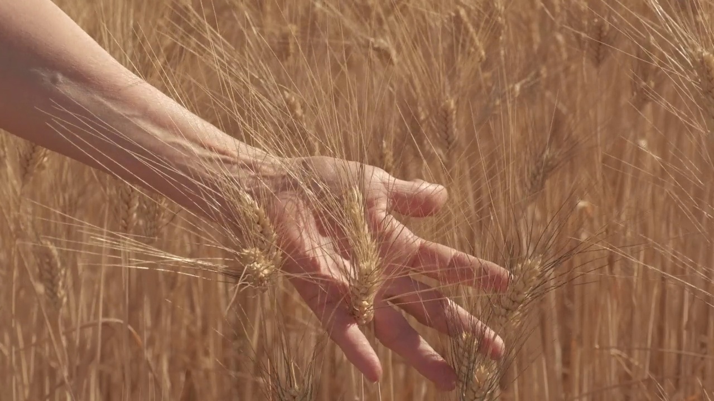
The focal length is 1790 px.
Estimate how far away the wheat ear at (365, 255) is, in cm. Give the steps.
Edges: (358, 187), (367, 323)
True span ≈ 8.3 cm
Span in pixels = sqrt((367 - 358)^2 + (323 - 187)^2) = 136 px
Distance from the camera = focal length * true span / span in pixels = 1790 * 8.3 / 136 = 109.2 cm
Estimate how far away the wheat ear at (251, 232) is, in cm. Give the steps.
Edges: (238, 189), (263, 289)
True span ≈ 6.3 cm
Span in pixels = sqrt((263 - 238)^2 + (289 - 189)^2) = 103 px
Distance from the camera = focal length * true span / span in pixels = 1790 * 6.3 / 103 = 109.5 cm
